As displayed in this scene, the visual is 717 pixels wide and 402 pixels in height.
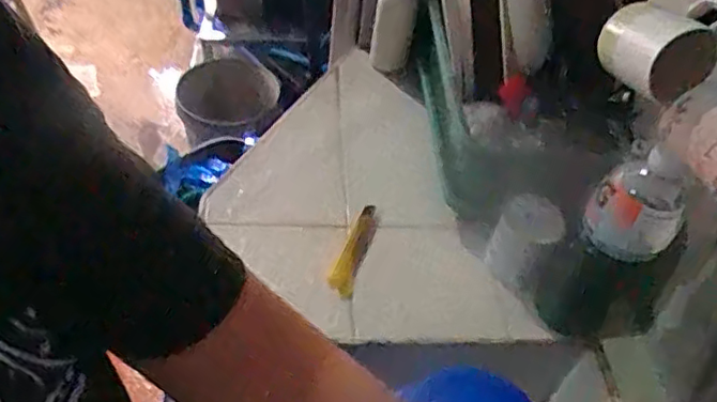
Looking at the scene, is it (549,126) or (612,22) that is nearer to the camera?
(612,22)

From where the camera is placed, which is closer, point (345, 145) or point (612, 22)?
point (612, 22)

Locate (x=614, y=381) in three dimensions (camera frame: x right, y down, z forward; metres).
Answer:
(0.321, 0.226, 0.820)

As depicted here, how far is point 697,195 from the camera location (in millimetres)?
661

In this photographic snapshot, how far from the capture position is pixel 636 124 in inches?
29.13

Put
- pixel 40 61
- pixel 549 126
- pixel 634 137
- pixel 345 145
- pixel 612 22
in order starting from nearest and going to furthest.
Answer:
pixel 40 61 < pixel 612 22 < pixel 634 137 < pixel 549 126 < pixel 345 145

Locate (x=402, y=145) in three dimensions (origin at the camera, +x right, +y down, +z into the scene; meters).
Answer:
(0.066, -0.082, 0.974)

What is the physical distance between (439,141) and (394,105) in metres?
0.119

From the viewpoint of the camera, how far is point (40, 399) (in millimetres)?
270

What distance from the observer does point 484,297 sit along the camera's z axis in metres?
0.862

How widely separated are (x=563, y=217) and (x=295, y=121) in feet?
1.472

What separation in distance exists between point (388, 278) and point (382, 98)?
29.8cm

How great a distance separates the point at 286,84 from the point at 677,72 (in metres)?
1.400

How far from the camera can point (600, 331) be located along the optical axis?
0.824 meters

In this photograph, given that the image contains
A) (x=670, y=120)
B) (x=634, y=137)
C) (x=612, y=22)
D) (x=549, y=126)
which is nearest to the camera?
(x=670, y=120)

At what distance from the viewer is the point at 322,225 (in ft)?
3.089

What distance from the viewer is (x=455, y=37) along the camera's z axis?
0.907 m

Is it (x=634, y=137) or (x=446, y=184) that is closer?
(x=634, y=137)

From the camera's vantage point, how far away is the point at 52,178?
29.5cm

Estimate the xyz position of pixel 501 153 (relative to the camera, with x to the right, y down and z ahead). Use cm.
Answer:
(19.4, -6.5, 89.0)

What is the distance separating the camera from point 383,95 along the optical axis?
1.047 m

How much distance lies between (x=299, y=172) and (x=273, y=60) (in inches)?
38.79

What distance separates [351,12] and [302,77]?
75.4cm
